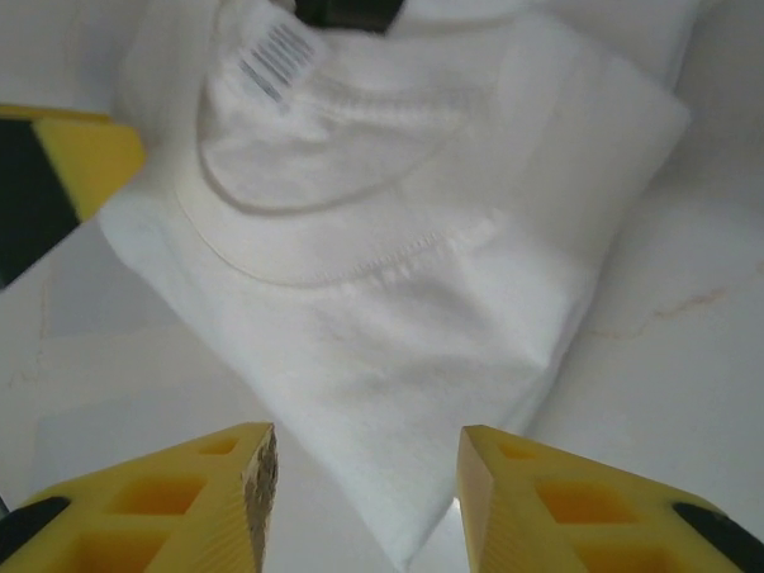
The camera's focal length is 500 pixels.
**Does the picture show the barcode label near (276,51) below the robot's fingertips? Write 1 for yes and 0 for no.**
0

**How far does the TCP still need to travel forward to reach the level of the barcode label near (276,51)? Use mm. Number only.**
108

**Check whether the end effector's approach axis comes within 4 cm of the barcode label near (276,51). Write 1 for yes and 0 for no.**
0

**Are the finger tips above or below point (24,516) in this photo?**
above

